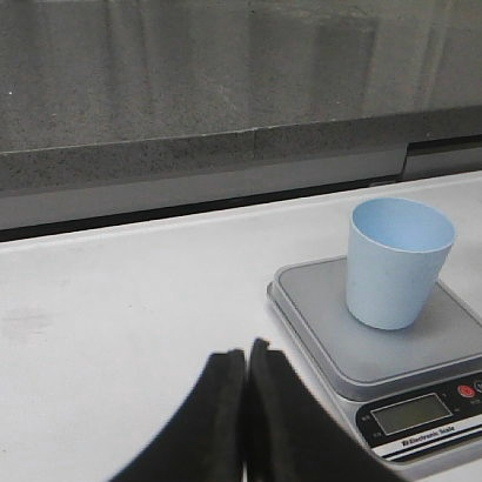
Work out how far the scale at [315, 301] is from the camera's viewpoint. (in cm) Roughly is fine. Around 47 cm.
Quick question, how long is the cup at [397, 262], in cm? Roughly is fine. Looks like 10 cm.
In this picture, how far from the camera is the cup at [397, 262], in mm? Roughly 397 mm from the viewpoint.
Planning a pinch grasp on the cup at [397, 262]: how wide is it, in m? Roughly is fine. About 0.07 m.
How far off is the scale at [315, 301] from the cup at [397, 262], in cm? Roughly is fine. Looks like 9 cm.
